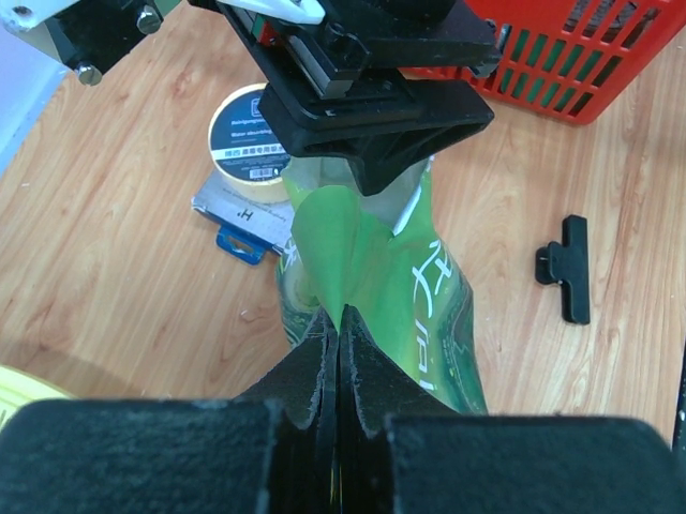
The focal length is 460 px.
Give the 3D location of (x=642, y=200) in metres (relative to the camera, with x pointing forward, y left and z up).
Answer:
(0.435, -0.283, 0.053)

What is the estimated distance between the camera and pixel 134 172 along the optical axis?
500mm

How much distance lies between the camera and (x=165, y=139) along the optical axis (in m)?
0.51

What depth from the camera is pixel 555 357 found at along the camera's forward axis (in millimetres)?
395

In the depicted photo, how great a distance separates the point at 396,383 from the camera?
0.283 feet

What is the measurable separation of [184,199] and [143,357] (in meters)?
0.16

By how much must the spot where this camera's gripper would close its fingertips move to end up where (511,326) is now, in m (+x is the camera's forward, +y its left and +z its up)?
(0.258, -0.150, -0.042)

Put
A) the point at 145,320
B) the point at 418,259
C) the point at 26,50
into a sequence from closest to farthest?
the point at 418,259, the point at 145,320, the point at 26,50

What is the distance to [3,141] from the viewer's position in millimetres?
541

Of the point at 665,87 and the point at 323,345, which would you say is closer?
the point at 323,345

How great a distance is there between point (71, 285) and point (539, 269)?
1.485ft

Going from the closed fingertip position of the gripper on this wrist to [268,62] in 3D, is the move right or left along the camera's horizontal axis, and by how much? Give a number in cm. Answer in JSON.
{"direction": "left", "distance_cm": 2.0}

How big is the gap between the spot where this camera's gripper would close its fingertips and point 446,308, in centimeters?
11.2

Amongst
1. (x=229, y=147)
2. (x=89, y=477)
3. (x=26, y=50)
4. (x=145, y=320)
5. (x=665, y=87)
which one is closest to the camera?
(x=89, y=477)

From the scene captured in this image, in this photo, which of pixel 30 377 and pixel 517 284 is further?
pixel 517 284

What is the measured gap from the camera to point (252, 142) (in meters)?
0.41

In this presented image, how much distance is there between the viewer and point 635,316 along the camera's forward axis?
0.40m

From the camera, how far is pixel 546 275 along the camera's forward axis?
16.21 inches

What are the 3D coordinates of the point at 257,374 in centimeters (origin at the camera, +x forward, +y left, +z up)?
(41.4, 7.6, -10.5)

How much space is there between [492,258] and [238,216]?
239 mm

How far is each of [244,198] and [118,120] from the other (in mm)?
212

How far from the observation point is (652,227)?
16.75 inches

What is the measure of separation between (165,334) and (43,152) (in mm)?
271

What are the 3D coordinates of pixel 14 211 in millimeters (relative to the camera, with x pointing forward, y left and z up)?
(497, 356, 49)

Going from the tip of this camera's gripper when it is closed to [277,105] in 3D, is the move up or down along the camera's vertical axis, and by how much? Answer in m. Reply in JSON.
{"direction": "up", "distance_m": 0.064}

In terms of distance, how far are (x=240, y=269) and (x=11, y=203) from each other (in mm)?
276

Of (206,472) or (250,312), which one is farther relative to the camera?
(250,312)
